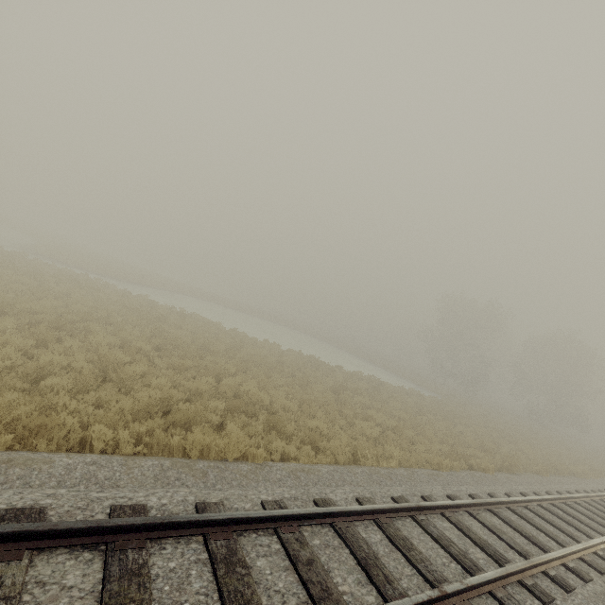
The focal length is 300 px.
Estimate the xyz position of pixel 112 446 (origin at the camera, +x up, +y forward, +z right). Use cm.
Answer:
(-279, 586, -367)

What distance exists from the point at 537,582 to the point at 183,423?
7.85 meters

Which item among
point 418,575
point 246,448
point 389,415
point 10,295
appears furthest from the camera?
point 389,415

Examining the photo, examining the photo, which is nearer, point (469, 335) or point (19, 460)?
point (19, 460)

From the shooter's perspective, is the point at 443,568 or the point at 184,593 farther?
the point at 443,568

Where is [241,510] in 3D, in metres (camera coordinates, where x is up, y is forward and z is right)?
(-3.16, 4.59, -0.92)

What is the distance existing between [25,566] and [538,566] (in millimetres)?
8243

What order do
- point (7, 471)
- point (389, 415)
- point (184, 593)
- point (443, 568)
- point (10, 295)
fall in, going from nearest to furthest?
point (184, 593)
point (7, 471)
point (443, 568)
point (10, 295)
point (389, 415)

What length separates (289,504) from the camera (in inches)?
203

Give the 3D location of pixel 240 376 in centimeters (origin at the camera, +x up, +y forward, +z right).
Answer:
(-296, 1207, -247)

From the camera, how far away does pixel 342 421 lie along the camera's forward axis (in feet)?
37.8

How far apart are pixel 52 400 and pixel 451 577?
8.11 meters

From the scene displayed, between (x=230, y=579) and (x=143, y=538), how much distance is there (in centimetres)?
110

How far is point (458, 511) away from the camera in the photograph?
6988mm

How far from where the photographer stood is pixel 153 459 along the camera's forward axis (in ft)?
17.3

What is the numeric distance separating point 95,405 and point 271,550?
17.3 ft

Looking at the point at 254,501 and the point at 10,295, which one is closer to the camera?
the point at 254,501

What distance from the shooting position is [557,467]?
17.5 metres

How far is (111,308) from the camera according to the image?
15.7 metres

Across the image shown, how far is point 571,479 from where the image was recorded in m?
15.4

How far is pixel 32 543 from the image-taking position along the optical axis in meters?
3.00

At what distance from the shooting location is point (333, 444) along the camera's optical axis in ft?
28.2
